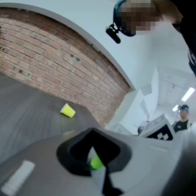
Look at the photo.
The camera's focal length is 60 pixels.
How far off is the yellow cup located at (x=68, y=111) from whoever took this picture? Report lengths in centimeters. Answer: 35.8 cm.
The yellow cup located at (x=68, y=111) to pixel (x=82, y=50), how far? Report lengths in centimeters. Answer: 59.1 cm.
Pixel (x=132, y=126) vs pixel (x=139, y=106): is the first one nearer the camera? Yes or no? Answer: Yes.
